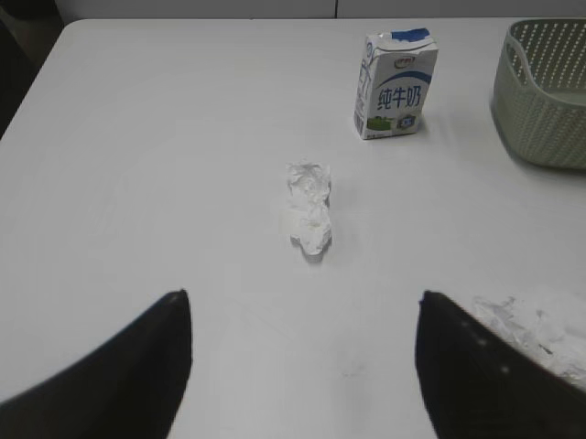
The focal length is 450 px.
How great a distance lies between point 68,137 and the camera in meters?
0.484

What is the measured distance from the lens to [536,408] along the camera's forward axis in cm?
6.9

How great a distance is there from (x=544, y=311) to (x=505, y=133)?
19.7 cm

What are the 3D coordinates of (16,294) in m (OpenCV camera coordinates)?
(-0.220, 0.072, 0.361)

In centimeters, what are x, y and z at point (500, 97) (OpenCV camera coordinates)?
(21.8, -11.3, 47.7)

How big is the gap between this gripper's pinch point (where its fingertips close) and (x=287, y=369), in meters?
0.222

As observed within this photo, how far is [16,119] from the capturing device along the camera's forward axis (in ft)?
1.651

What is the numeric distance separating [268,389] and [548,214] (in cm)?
29.8

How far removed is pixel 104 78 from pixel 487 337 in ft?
1.859

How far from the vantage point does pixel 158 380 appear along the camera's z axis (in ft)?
0.317

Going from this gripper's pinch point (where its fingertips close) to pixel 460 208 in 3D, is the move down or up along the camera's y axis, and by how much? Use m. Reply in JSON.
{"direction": "up", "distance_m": 0.028}

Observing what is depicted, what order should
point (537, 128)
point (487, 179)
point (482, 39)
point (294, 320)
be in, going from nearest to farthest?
point (294, 320) < point (537, 128) < point (487, 179) < point (482, 39)

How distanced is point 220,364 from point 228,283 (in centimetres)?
6.7

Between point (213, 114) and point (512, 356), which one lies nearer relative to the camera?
point (512, 356)

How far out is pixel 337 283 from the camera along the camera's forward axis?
0.371 m

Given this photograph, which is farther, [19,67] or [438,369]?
[19,67]

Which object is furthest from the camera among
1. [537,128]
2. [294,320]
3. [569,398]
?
[537,128]

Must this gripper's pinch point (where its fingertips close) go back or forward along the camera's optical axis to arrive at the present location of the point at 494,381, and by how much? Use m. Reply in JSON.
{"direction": "back", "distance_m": 0.043}

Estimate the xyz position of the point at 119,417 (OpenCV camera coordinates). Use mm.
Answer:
(-29, 36, 77)

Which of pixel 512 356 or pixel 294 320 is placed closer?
pixel 512 356

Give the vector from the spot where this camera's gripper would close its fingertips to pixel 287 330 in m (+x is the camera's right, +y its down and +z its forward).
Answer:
(-0.006, 0.064, 0.223)

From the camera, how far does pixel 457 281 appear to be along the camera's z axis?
373mm

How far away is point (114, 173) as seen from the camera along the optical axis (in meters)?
0.451

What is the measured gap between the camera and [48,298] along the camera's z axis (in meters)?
0.359

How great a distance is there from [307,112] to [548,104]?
0.240 meters

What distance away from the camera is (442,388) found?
3.96 inches

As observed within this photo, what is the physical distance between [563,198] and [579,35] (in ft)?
0.631
